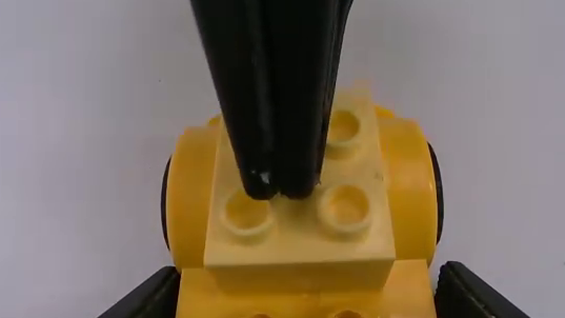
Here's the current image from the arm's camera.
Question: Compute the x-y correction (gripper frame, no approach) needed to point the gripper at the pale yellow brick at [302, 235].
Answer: 0.002 m to the left; 0.026 m up

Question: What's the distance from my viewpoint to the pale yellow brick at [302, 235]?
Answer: 0.072 m

